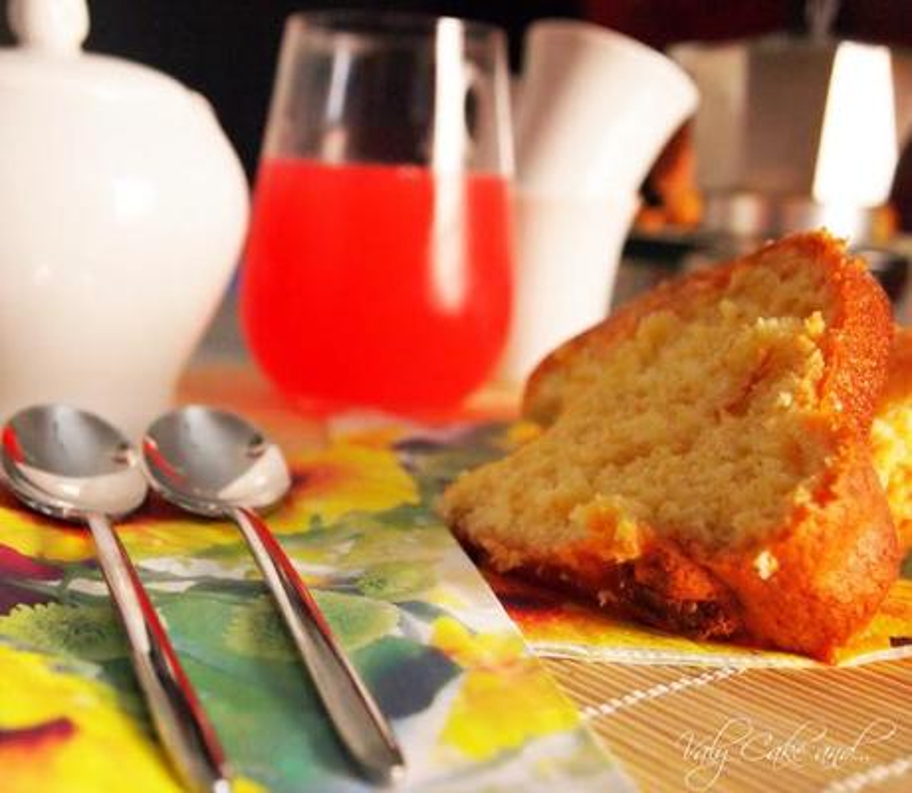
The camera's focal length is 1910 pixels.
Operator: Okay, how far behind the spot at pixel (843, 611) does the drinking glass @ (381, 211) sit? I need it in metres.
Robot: 0.181 m
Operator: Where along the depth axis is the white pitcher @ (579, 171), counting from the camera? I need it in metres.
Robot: 0.612 m
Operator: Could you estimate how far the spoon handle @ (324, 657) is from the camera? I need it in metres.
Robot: 0.332 m
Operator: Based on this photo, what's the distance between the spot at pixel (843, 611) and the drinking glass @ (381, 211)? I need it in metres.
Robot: 0.225 m
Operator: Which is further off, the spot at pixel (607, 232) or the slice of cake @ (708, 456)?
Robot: The spot at pixel (607, 232)
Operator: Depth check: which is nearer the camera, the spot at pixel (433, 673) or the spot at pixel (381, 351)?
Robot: The spot at pixel (433, 673)
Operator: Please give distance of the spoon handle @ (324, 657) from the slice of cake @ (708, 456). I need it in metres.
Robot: 0.102 m
